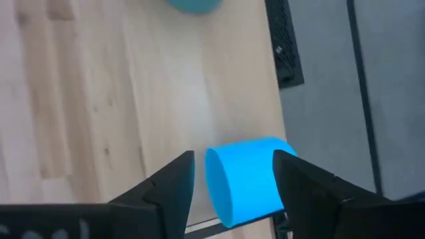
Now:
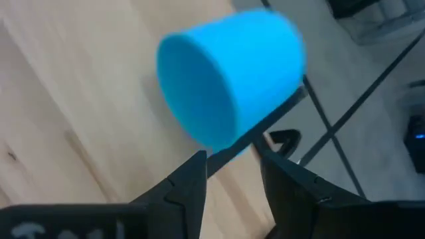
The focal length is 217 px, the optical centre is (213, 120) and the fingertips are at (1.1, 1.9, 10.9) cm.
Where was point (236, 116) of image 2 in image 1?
[232, 209]
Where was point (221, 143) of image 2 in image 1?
[226, 221]
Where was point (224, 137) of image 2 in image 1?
[227, 220]
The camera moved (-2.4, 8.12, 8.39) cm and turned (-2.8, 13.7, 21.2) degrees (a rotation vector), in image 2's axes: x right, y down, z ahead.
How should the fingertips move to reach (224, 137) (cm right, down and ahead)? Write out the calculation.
In image 1: (227, 220)
Lens distortion: small
Without the rotation = (227, 220) rotated by (2.8, -13.7, -21.2) degrees = (209, 205)
Parallax in y = 205 - 137 = 68 px
Pixels from centre = 205 - 120 = 85 px
Depth = (focal length × move down - pixels from centre × move ahead) / parallax = (217 × 8.12 - 85 × 8.39) / 68 = (1762.04 - 713.15) / 68 = 1048.89 / 68 = 15.4 cm
Right of the camera = (x - centre x) × depth / focal length = (224 - 213) × 15.4 / 217 = 0.8 cm
Down from the camera = (y - centre y) × depth / focal length = (137 - 120) × 15.4 / 217 = 1.2 cm
Offset = (right, down, depth) - fingertips = (0.8, 1.2, 15.4) - (1.1, 1.9, 10.9) = (-0.3, -0.7, 4.5) cm
Between the fingers? no
